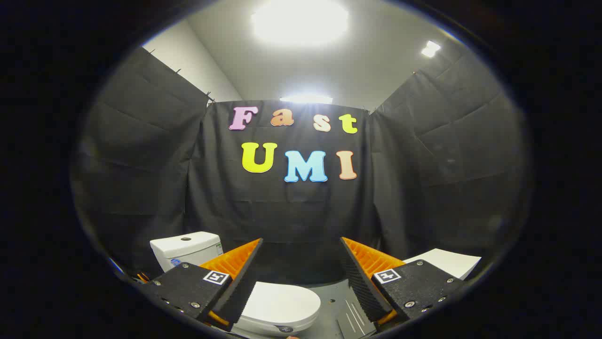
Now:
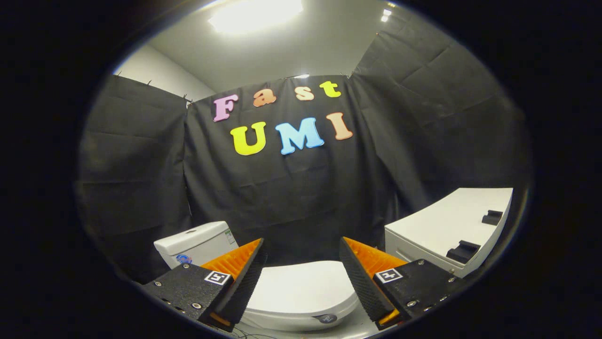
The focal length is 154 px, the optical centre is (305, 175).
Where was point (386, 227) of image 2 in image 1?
hidden
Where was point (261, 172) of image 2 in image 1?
[260, 193]
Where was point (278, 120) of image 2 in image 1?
[290, 145]
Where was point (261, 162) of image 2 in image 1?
[263, 182]
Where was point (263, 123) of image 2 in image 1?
[275, 145]
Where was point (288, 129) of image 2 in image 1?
[297, 157]
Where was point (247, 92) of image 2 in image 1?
[267, 108]
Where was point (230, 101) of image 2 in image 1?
[249, 113]
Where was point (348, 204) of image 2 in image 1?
[332, 240]
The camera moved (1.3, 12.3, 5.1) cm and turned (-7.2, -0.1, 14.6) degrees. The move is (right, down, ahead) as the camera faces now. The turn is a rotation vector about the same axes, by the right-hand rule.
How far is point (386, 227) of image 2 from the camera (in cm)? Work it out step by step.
In image 1: hidden, so can't triangulate
Depth: about 40.4 cm
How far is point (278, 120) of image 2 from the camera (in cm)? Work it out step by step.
In image 1: (290, 145)
Lens distortion: too large to triangulate
Depth: about 122.7 cm
